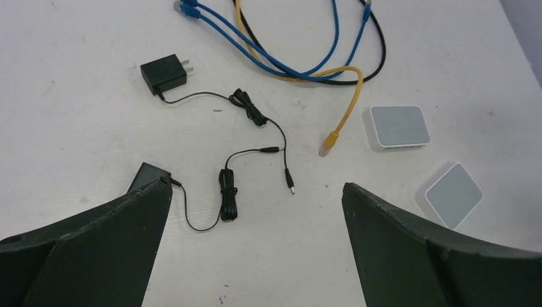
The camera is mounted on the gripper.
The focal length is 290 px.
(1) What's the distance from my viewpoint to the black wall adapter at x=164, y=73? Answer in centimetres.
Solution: 37.1 cm
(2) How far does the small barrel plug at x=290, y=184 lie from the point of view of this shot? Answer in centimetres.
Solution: 39.8 cm
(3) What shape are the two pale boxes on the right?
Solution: They are rectangular with rounded corners.
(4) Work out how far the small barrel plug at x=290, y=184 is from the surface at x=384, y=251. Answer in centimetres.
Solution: 30.1 cm
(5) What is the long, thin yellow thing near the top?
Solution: It is a network cable.
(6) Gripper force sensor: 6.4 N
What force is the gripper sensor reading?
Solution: The gripper force sensor reads 6.4 N.
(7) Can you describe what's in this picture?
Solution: Two black power adapters with cords, several blue, yellow and black cables, and two small pale boxes lie on a light surface, with dark gripper fingers at the lower edge.
